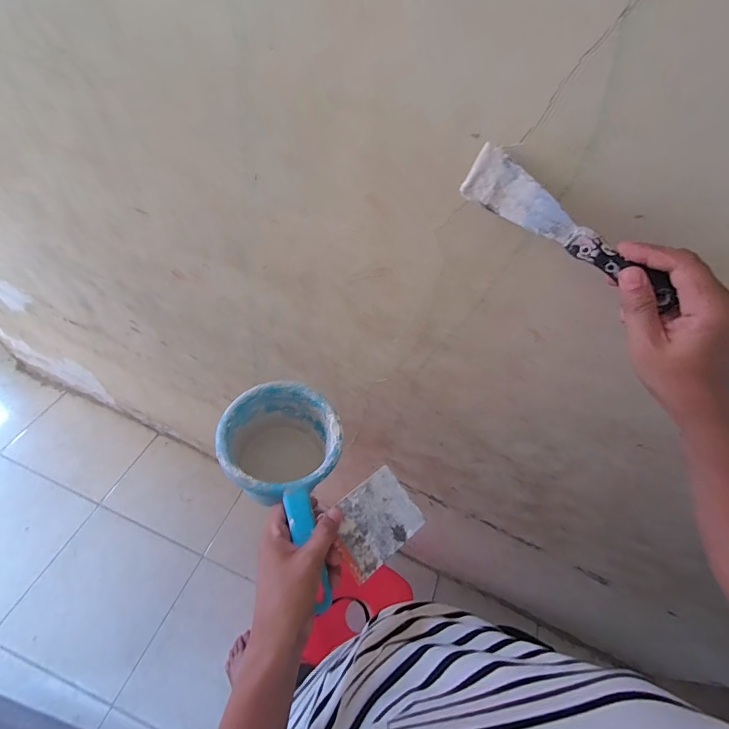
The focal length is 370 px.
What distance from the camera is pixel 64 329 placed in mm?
1036

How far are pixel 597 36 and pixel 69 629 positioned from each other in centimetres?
177.4

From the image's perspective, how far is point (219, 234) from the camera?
0.526m

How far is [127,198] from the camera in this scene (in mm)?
547

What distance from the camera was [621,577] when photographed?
2.875 feet

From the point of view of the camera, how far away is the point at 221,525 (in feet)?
4.561

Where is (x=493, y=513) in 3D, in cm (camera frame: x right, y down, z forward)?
(30.1, 34.7, 86.2)

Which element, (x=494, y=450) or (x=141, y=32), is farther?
(x=494, y=450)

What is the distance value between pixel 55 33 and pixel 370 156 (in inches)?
14.91

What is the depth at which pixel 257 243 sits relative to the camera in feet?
1.662

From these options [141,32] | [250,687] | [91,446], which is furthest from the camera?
[91,446]

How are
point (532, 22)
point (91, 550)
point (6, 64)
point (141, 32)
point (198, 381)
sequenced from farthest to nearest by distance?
point (91, 550)
point (198, 381)
point (6, 64)
point (141, 32)
point (532, 22)

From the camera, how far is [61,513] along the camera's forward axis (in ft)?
4.435

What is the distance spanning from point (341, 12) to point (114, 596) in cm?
163.8

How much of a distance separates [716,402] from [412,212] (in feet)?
1.016

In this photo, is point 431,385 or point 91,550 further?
point 91,550

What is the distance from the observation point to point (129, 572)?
126.7 cm

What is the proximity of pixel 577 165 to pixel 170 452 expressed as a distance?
1.572 m

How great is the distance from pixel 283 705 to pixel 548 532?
71.4 cm

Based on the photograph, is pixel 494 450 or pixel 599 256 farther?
pixel 494 450

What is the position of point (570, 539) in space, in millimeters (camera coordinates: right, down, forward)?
(464, 395, 832)

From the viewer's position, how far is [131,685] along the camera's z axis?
3.662ft

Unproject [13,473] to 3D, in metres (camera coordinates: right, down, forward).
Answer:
(-1.246, 0.388, 1.310)
